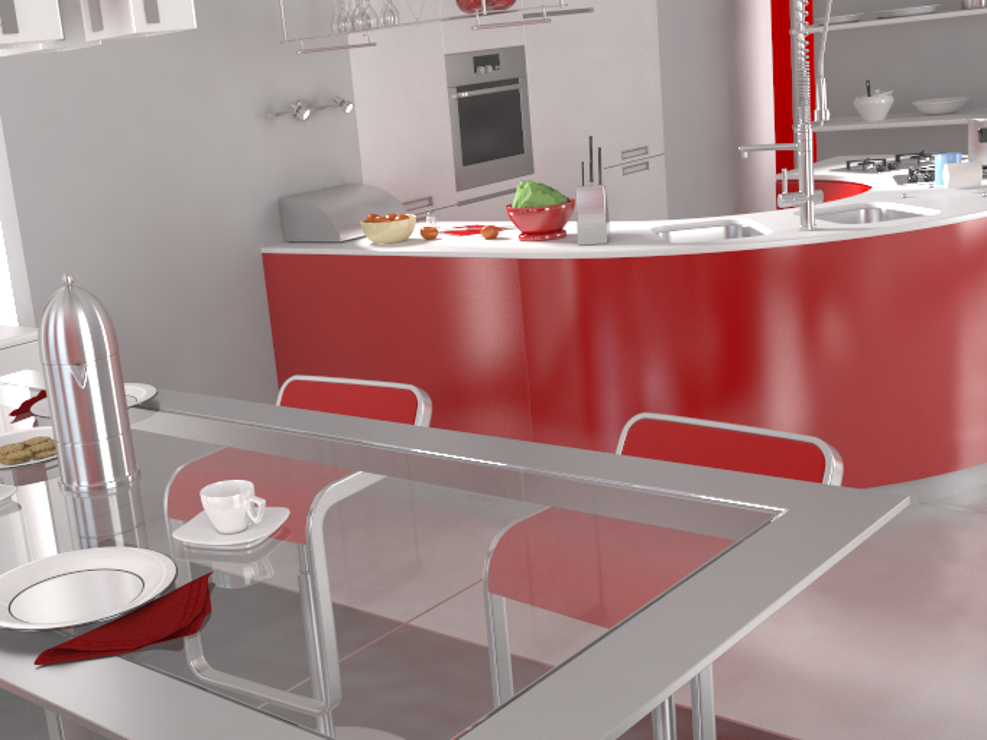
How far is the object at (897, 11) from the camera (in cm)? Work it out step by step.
Opposite edges: (875, 15), (926, 9)
True span ≈ 27.0 cm
Span in the image = √((926 − 875)² + (15 − 9)²) = 51 px
Focal length ≈ 1280 px
Depth = focal length × true span / span in the image = 1280 × 27.0 / 51 = 677.6 cm
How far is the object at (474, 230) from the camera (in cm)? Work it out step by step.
Opposite edges: (440, 231), (500, 231)
True span ≈ 22.0 cm
Span in the image = 500 − 440 = 60 px
Depth = focal length × true span / span in the image = 1280 × 22.0 / 60 = 469.3 cm
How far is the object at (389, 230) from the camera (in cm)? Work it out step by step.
Opposite edges: (361, 227), (415, 227)
True span ≈ 19.6 cm
Span in the image = 415 − 361 = 54 px
Depth = focal length × true span / span in the image = 1280 × 19.6 / 54 = 464.6 cm
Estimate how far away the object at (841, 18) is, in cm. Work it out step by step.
Opposite edges: (814, 21), (862, 17)
True span ≈ 25.2 cm
Span in the image = √((862 − 814)² + (21 − 17)²) = 48 px
Depth = focal length × true span / span in the image = 1280 × 25.2 / 48 = 672.0 cm
